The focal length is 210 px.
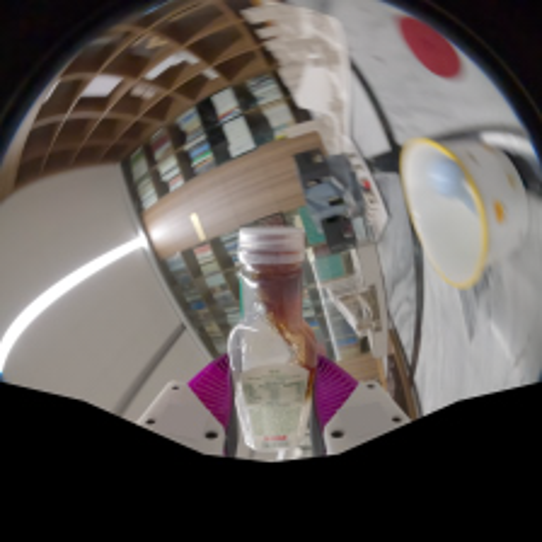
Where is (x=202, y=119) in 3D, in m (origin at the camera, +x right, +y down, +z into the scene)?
(-0.837, -1.818, 1.966)

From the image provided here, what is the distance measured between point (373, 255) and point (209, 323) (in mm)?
2846

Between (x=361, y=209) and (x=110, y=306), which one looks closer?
(x=361, y=209)

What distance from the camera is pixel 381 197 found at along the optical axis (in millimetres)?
478

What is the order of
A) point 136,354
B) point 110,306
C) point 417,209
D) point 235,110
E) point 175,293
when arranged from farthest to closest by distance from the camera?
point 175,293 > point 136,354 > point 110,306 > point 235,110 > point 417,209

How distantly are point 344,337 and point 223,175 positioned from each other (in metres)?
2.61

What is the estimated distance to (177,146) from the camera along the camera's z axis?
2.17 meters

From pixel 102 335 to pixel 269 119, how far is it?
320.0 cm

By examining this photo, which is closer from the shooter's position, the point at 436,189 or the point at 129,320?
the point at 436,189

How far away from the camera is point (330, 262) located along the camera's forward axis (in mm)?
2353

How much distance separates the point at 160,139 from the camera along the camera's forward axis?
6.819 ft

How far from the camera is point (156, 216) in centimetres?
253.7

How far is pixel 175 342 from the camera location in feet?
9.55

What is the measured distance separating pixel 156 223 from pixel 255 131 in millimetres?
1786

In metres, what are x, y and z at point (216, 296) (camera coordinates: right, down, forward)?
(-0.761, 0.362, 2.864)

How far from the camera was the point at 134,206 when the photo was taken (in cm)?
253.7

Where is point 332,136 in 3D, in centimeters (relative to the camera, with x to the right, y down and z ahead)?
(26.6, -57.9, 75.7)

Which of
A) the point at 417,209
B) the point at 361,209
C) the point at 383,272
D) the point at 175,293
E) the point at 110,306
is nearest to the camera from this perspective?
the point at 417,209

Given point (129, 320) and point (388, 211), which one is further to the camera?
point (129, 320)

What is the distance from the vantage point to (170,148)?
211.6 cm

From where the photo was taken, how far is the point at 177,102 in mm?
1794

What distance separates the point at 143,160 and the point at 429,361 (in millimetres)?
3332

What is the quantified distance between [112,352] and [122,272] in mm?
1106
